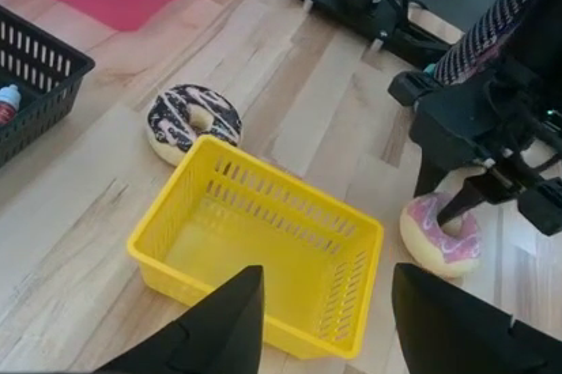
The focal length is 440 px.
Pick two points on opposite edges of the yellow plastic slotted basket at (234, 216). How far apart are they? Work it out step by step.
True size ≈ 15.3 cm
Opposite edges: (156, 199), (368, 305)
Size in the image = sqrt((368 - 156)^2 + (305 - 199)^2) = 237 px
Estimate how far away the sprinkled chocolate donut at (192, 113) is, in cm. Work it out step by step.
True size ≈ 7.9 cm
Opposite edges: (147, 135), (232, 107)
Size in the image = sqrt((232 - 147)^2 + (135 - 107)^2) = 89 px
Depth = focal length * true size / size in the image = 440 * 7.9 / 89 = 39.1 cm
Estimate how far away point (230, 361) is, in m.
0.07
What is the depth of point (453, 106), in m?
0.31
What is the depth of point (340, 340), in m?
0.29
